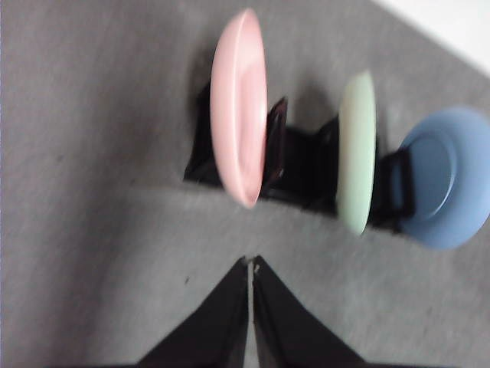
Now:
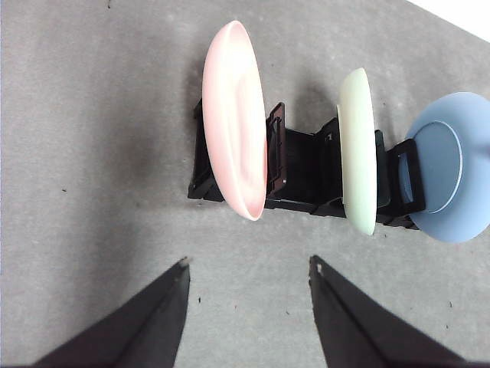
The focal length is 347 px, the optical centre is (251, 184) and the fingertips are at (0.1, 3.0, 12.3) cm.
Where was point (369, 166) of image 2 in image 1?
[366, 165]
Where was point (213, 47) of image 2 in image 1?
[226, 35]
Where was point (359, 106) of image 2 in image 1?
[361, 107]
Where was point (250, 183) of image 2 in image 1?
[247, 171]
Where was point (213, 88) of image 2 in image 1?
[222, 75]
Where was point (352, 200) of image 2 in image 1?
[346, 199]
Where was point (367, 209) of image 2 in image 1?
[361, 210]
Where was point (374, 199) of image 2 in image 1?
[368, 200]
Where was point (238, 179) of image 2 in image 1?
[237, 164]
